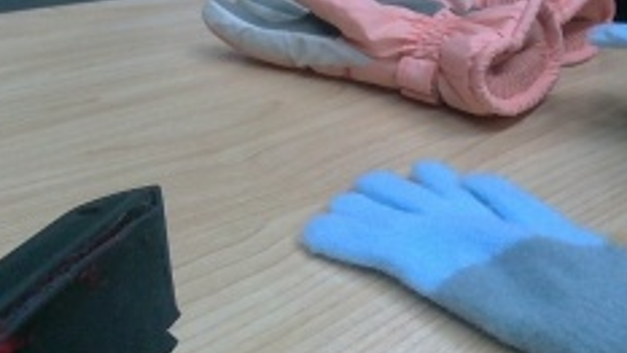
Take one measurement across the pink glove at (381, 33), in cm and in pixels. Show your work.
Physical span ≈ 21.4 cm
Endpoints: (209, 3), (559, 64)
Span in the image = √((559 − 209)² + (64 − 3)²) = 355 px
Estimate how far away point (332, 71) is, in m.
0.34
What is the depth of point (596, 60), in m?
0.41
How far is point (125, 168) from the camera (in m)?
0.25
